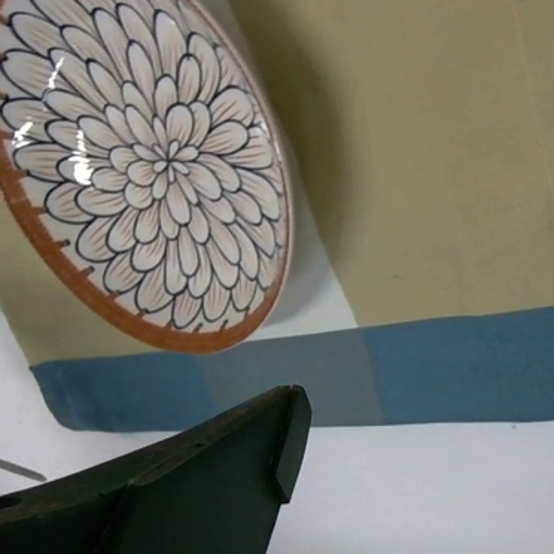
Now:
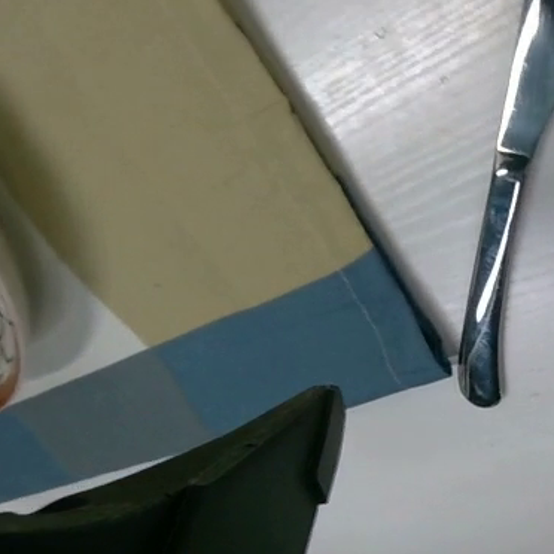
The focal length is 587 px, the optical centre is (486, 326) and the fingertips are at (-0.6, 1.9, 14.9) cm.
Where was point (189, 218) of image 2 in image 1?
[458, 228]
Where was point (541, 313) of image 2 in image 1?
out of view
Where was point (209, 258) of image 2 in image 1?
[459, 265]
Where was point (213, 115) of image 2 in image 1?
[523, 153]
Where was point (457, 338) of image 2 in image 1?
out of view
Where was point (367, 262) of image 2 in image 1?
out of view
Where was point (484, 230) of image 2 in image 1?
out of view
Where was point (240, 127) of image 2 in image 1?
[542, 167]
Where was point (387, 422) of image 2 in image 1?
out of view
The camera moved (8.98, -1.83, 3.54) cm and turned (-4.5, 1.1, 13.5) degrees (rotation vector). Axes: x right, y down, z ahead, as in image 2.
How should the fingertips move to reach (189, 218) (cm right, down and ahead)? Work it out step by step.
Same point in image 1: (458, 228)
Lens distortion: small
Without the rotation = (458, 228) rotated by (4.5, -1.1, -13.5) degrees = (418, 191)
Shift in x = 418 - 189 = 229 px
Pixels from centre = 418 - 486 = -68 px
Depth = (focal length × move right - pixels from centre × move ahead) / shift = (587 × 8.98 - (-68) × 3.54) / 229 = (5271.26 - (-240.72)) / 229 = 5511.98 / 229 = 24.1 cm
Right of the camera = (x - centre x) × depth / focal length = (189 - 486) × 24.1 / 587 = -12.2 cm
Down from the camera = (y - centre y) × depth / focal length = (218 - 326) × 24.1 / 587 = -4.4 cm
Offset = (right, down, depth) - fingertips = (-12.2, -4.4, 24.1) - (-0.6, 1.9, 14.9) = (-11.6, -6.3, 9.2) cm
Between the fingers? no
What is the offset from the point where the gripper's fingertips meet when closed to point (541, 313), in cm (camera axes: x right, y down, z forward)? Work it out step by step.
Same point in image 1: out of view, so can't triangulate
Depth by eye ≈ 22.8 cm
Right of the camera = (x - centre x) × depth / focal length = (541 - 486) × 22.8 / 587 = 2.1 cm
Down from the camera = (y - centre y) × depth / focal length = (313 - 326) × 22.8 / 587 = -0.5 cm
Offset = (right, down, depth) - fingertips = (2.1, -0.5, 22.8) - (-0.6, 1.9, 14.9) = (2.7, -2.4, 7.9) cm
Between the fingers? no
